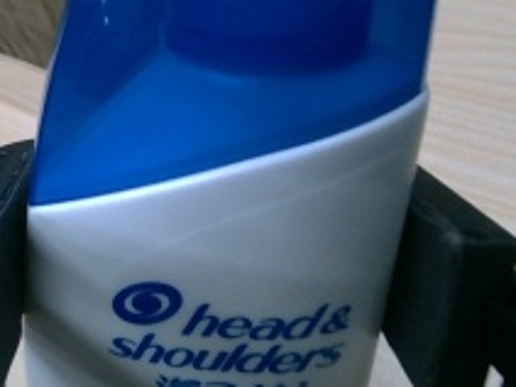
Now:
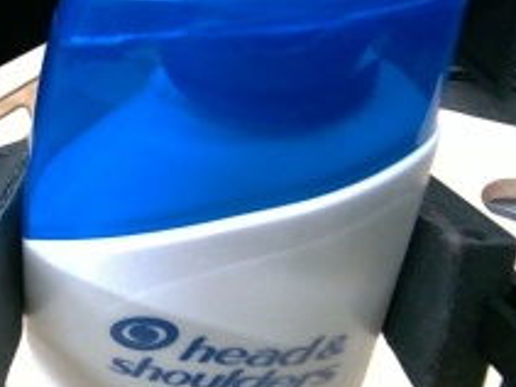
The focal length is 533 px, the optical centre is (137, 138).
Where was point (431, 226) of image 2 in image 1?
on the gripper
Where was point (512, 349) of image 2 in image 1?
on the gripper
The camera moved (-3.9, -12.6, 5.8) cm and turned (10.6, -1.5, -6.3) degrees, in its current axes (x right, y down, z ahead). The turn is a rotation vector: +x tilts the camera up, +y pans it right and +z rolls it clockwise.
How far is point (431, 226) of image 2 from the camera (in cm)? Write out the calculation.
Same point in image 1: it moves with the camera, so can't triangulate
Depth by eye ~ 7.2 cm
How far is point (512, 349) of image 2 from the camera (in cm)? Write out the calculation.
Same point in image 1: it moves with the camera, so can't triangulate
Depth by eye ~ 6.4 cm
